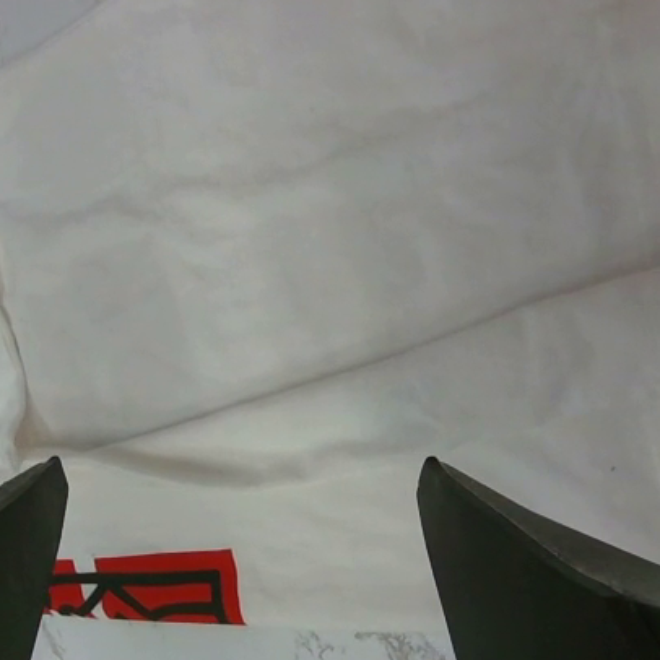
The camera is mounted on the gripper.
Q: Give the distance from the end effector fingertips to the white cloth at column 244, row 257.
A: Roughly 16.8 cm.
